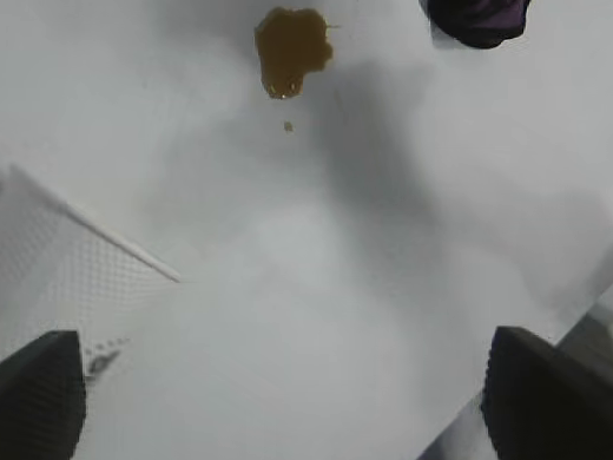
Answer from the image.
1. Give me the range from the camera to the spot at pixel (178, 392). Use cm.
35.2 cm
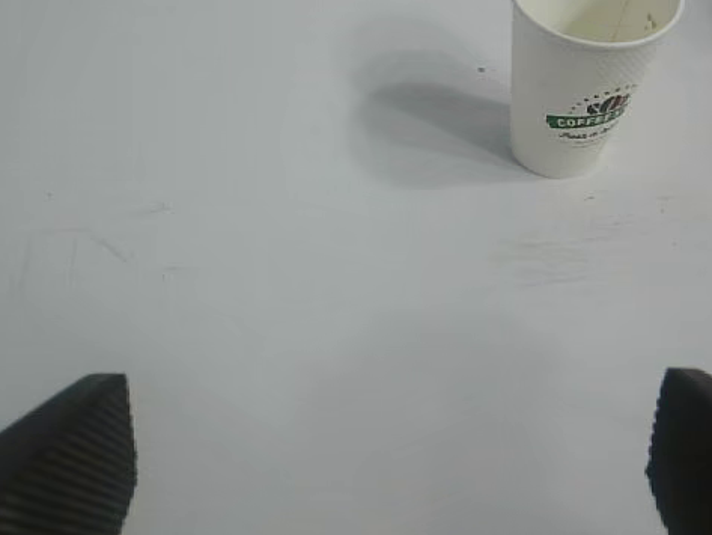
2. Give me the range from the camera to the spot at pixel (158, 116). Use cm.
49.8 cm
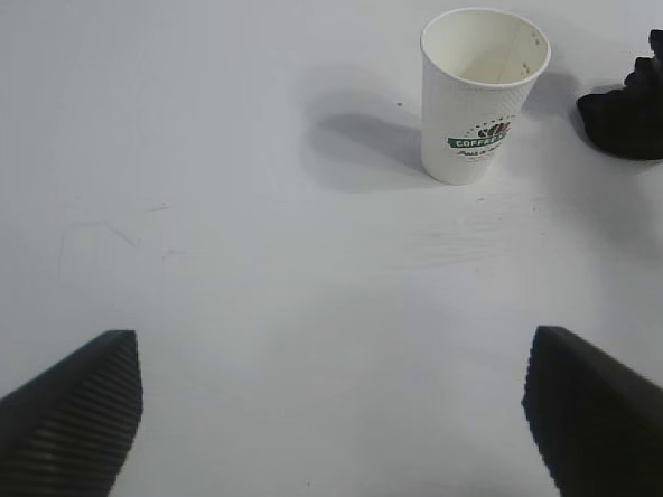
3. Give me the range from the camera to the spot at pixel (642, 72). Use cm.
46.9 cm
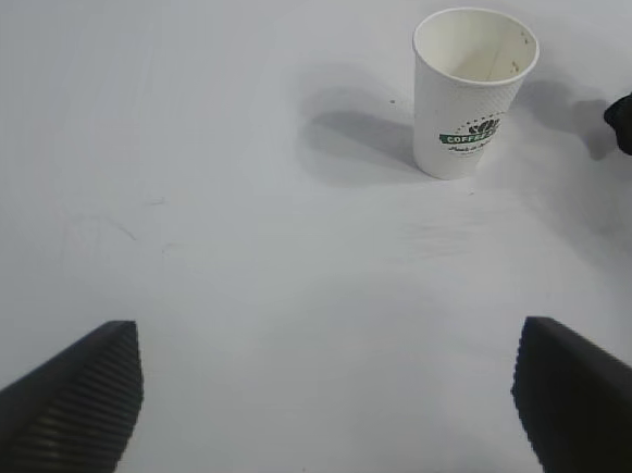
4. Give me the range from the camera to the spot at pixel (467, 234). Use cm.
43.0 cm
